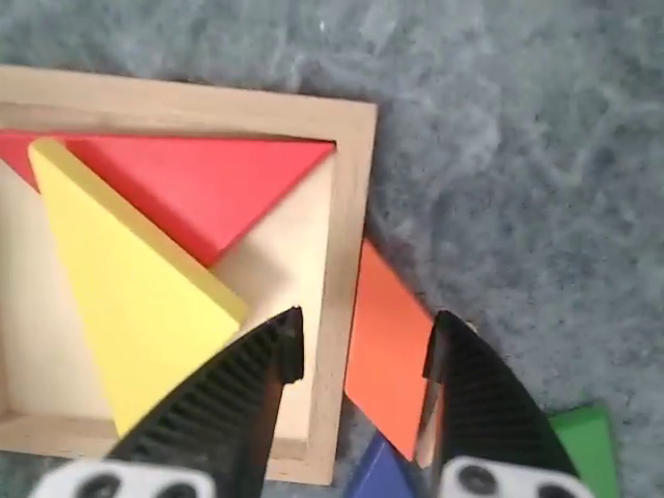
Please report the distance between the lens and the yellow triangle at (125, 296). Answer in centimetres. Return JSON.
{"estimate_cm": 14}
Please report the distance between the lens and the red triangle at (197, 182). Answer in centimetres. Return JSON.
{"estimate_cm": 13}
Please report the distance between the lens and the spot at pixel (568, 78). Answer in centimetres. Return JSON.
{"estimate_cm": 13}
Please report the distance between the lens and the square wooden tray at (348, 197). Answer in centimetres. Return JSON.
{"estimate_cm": 13}
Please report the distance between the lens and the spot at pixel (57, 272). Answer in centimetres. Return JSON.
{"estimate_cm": 15}
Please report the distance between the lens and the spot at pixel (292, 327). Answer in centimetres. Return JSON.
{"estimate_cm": 11}
